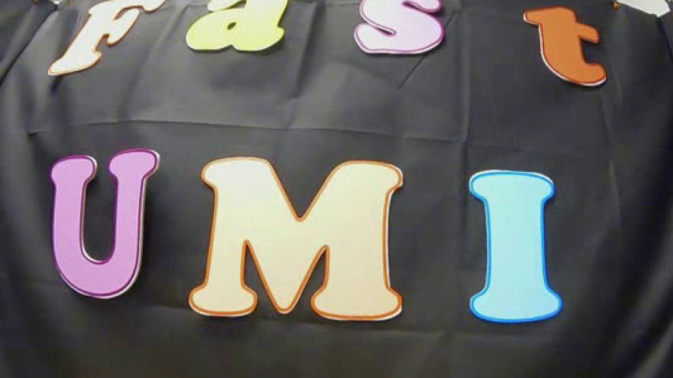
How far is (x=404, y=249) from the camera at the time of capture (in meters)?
0.675

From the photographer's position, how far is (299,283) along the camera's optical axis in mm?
656

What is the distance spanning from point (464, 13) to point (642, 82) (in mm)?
477

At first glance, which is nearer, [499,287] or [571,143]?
[499,287]

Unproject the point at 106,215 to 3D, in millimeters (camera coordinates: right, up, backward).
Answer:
(-444, -34, -697)

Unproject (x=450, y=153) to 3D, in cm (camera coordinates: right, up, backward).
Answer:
(21.0, 8.0, -73.9)

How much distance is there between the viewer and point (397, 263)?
0.666 meters

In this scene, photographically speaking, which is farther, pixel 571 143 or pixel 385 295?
pixel 571 143

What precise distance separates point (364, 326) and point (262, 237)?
9.62 inches

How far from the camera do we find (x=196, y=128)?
2.454ft

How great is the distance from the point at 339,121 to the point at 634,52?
0.805 m

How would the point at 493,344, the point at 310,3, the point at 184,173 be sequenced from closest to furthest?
the point at 493,344 < the point at 184,173 < the point at 310,3

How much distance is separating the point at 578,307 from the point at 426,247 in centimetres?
32.0

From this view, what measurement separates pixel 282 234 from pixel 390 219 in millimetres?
187

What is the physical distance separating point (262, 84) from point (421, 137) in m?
0.335

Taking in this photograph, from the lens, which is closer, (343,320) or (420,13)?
(343,320)

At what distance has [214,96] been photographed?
77.4 cm

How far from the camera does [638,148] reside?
2.365 feet

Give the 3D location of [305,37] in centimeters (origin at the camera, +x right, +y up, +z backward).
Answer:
(-7.4, 37.3, -82.1)

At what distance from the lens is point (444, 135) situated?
753 millimetres

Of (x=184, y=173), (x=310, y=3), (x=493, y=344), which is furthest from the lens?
(x=310, y=3)

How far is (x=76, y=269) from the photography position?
0.657 metres

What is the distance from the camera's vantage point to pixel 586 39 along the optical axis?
82.5 centimetres
